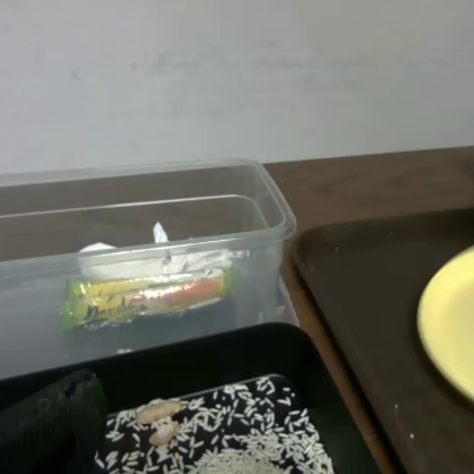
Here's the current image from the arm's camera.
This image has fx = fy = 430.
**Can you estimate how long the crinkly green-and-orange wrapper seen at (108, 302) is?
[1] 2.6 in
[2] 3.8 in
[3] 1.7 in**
2

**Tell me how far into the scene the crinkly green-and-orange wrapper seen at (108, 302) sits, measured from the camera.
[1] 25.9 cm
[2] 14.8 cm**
1

